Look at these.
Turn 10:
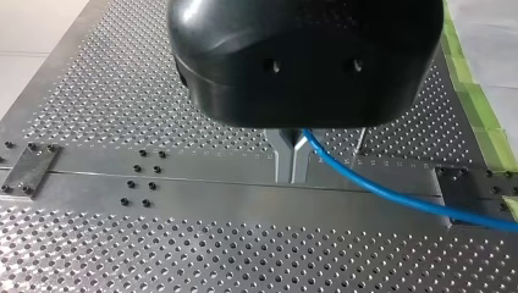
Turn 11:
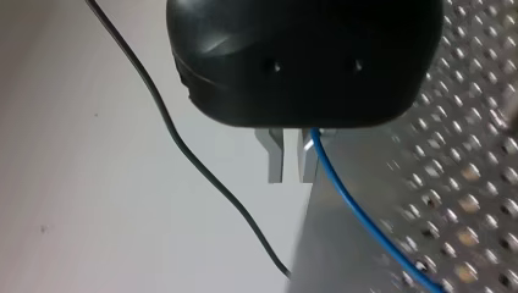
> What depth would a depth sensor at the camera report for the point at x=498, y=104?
Roughly 23.6 centimeters
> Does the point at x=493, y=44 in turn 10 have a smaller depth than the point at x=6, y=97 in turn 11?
Yes
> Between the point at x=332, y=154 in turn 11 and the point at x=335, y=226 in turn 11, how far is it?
Roughly 4.9 centimeters
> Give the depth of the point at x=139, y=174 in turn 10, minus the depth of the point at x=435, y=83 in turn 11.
29.8 centimeters
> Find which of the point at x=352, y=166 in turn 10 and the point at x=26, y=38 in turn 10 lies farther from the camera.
The point at x=26, y=38 in turn 10
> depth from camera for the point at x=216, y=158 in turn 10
Roughly 57.4 centimeters
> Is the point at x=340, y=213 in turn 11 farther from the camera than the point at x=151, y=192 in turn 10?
No
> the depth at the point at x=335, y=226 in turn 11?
Roughly 22.6 centimeters
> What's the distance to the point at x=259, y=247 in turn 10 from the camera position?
Roughly 47.8 centimeters
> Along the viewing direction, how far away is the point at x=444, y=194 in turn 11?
Roughly 21.9 centimeters
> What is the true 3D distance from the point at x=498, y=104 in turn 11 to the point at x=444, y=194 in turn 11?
Roughly 7.2 centimeters
